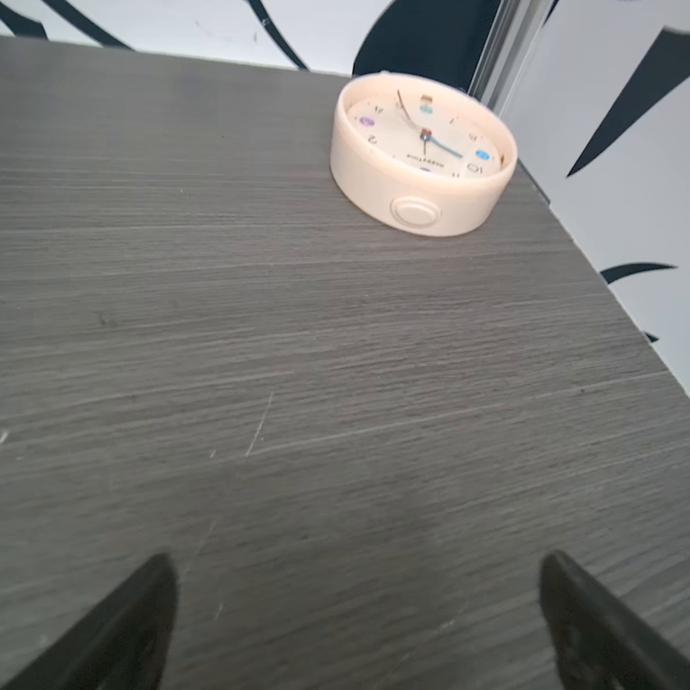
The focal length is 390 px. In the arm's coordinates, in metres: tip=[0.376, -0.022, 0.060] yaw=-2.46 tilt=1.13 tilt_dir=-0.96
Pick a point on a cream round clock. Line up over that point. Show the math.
Cream round clock: at (422, 156)
Going straight down, the gripper lands at: (352, 593)
Error right in the image ~ 0.030 m
Error up in the image ~ 0.216 m
Image right, in the arm's axes = (cos(yaw), sin(yaw)) = (cos(-2.46), sin(-2.46)) = (-0.777, -0.630)
Image up, in the arm's axes = (-sin(yaw), cos(yaw)) = (0.630, -0.777)
Move = error right * image right + error up * image up = 0.030 * (-0.777, -0.630) + 0.216 * (0.630, -0.777) = (0.113, -0.187) m
New position = tip + move = (0.376, -0.022) + (0.113, -0.187) = (0.489, -0.209) m
Length of the move = sqrt(0.113**2 + (-0.187)**2) = 0.218 m
Lined up to begin with (within 0.02 m)? 0.218 >= 0.02, so no
